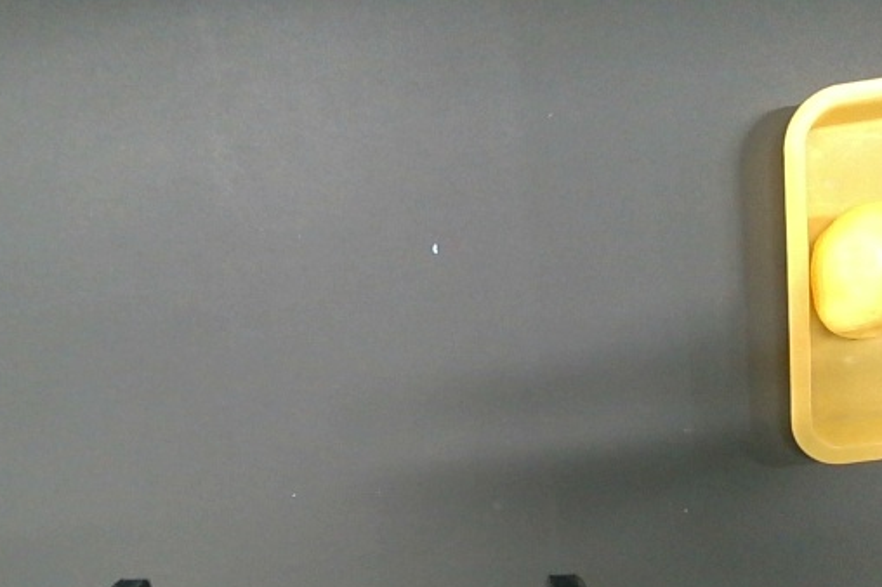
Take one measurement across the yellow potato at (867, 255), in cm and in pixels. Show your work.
Physical size ≈ 8.9 cm
Opposite edges: (867, 204), (867, 337)
Size in pixels = 337 - 204 = 133 px
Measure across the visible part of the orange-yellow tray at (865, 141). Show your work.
Physical size ≈ 26.0 cm
Opposite edges: (864, 82), (864, 459)
Size in pixels = 459 - 82 = 377 px
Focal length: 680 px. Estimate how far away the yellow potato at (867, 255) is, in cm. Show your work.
Distance = focal length · physical size / size in pixels = 680 · 8.9 / 133 = 45.5 cm
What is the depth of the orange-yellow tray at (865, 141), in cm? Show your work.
Distance = focal length · physical size / size in pixels = 680 · 26.0 / 377 = 46.9 cm
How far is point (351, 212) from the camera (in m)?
0.484
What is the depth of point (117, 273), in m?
0.496
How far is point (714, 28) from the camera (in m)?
0.456
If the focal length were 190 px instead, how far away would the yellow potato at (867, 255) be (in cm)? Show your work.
Distance = focal length · physical size / size in pixels = 190 · 8.9 / 133 = 12.7 cm
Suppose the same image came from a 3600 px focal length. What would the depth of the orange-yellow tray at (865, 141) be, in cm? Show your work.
Distance = focal length · physical size / size in pixels = 3600 · 26.0 / 377 = 248.3 cm
